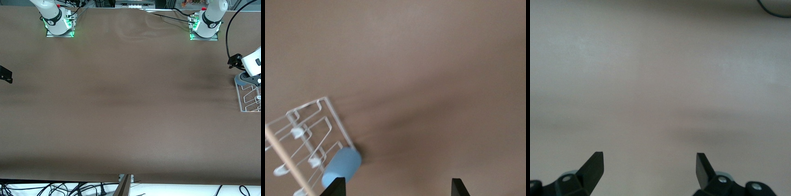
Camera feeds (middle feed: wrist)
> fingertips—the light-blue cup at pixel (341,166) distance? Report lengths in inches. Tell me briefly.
About 14.3 inches from the light-blue cup at pixel (341,166).
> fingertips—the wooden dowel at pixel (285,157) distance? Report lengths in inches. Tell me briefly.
About 13.9 inches from the wooden dowel at pixel (285,157).
